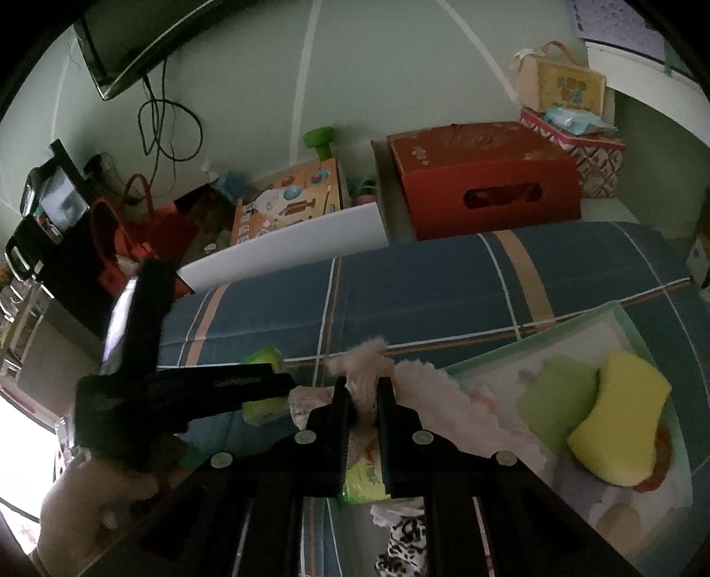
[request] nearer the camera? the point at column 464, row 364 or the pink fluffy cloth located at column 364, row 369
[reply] The pink fluffy cloth located at column 364, row 369 is closer.
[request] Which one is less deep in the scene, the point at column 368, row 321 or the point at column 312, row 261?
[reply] Going with the point at column 368, row 321.
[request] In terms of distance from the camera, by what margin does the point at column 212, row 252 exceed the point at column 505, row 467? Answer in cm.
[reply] by 40.9 cm
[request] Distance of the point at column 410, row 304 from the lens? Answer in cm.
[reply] 28.4 cm.
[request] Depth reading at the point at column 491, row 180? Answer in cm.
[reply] 35.9 cm from the camera.
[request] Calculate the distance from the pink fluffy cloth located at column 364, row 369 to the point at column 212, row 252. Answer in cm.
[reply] ~47.9 cm
